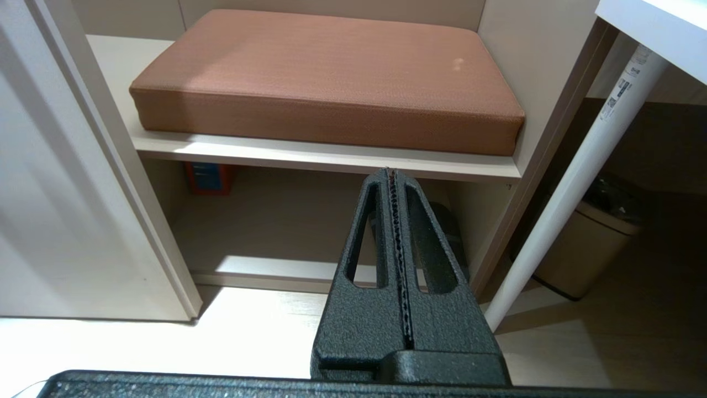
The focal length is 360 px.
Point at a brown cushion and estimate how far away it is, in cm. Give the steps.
Pixel: (266, 75)
Edges: (148, 66), (511, 92)
Size in pixels = √((511 − 148)² + (92 − 66)²) = 364 px
Physical size ≈ 65.8 cm
Depth = focal length × physical size / size in pixels = 360 × 65.8 / 364 = 65.1 cm
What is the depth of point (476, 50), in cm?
78.1
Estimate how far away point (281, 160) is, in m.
0.613
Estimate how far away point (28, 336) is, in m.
0.779
